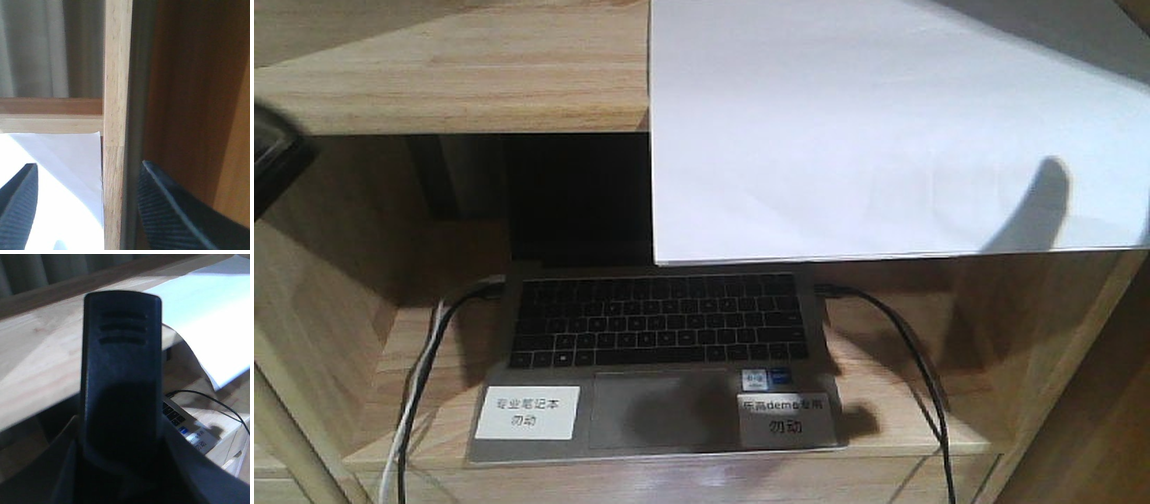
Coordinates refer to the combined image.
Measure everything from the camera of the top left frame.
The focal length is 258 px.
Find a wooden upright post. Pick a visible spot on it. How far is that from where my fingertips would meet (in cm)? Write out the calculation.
Where the fingertips would meet: at (88, 180), depth ≈ 12.0 cm
Wooden upright post: at (116, 104), depth ≈ 18.0 cm
Forward = object depth - fingertip depth = 18.0 - 12.0 = 6.0 cm
Right of the fingertips ≈ 2.0 cm
Down from the fingertips ≈ -3.8 cm
Total distance = sqrt(forward^2 + right^2 + down^2) = sqrt(6.0^2 + 2.0^2 + (-3.8)^2) = 7.4 cm
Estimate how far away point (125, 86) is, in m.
0.174
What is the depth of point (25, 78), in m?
0.595
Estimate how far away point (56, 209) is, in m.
0.246
